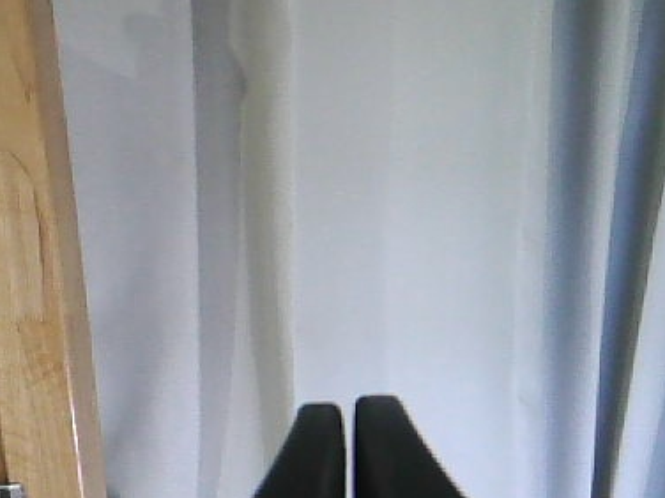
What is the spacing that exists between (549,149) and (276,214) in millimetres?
279

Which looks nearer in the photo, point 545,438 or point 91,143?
point 91,143

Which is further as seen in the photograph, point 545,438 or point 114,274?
point 545,438

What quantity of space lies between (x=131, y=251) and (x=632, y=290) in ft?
1.627

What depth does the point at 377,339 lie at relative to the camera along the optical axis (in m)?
0.789

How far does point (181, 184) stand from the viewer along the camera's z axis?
30.71 inches

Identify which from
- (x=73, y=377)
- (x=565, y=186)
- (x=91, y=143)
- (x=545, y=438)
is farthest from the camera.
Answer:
(x=545, y=438)

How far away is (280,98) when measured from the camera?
68.0 cm

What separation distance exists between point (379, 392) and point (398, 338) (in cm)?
5.5

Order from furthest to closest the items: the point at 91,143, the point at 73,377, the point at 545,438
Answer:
the point at 545,438 → the point at 91,143 → the point at 73,377

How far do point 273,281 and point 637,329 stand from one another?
1.292 feet

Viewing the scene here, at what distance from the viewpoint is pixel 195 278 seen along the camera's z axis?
802 millimetres

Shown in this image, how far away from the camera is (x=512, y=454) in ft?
2.660

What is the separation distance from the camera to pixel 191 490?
0.836 m

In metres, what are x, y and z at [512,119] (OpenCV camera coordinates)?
(0.150, -0.109, 0.731)

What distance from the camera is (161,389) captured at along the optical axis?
32.20 inches

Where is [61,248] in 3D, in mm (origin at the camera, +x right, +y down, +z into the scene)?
(-200, -1, 652)

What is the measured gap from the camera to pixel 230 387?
0.816 m

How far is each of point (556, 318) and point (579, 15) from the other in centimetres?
30.0

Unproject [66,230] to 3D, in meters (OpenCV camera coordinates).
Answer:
(-0.201, -0.014, 0.665)

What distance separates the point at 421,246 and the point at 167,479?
32.6 cm

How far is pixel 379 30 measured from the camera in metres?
0.718

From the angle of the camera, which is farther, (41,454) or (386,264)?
(386,264)
